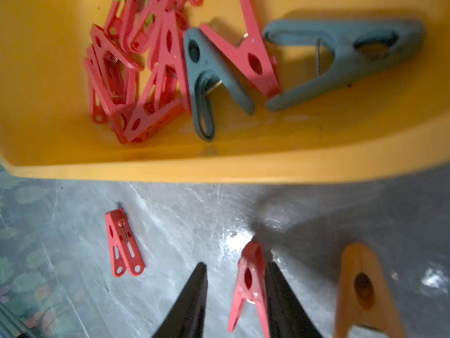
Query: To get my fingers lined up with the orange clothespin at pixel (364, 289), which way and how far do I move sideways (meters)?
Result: Right 0.058 m
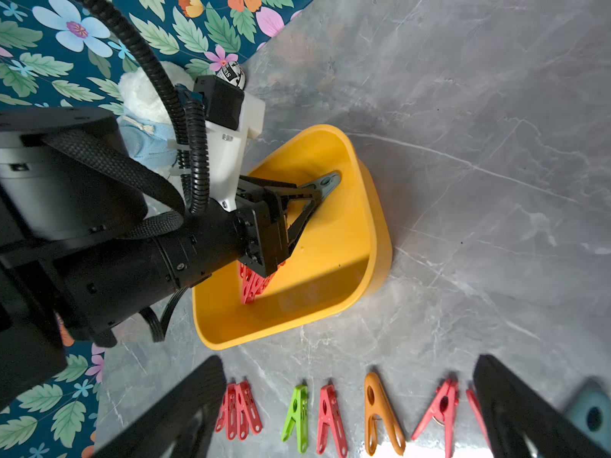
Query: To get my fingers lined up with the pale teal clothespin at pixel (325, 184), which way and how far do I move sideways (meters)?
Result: Left 0.021 m
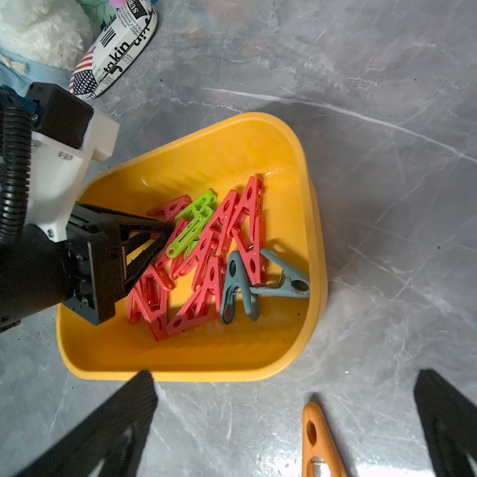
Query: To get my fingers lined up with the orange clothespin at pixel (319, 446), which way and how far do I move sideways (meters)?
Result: Right 0.028 m
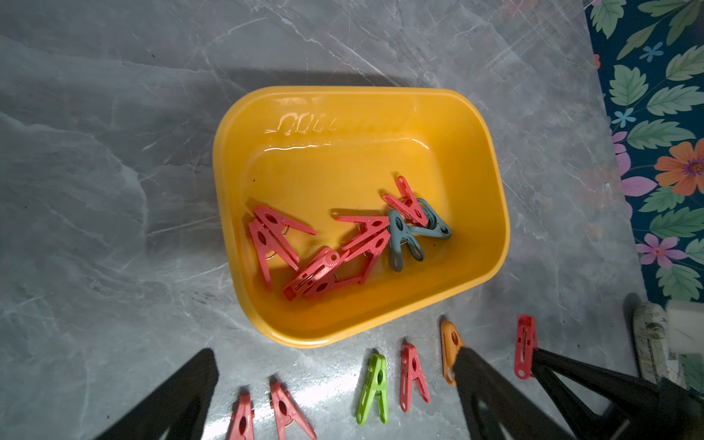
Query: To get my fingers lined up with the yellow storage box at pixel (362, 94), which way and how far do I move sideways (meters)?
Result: Right 0.016 m
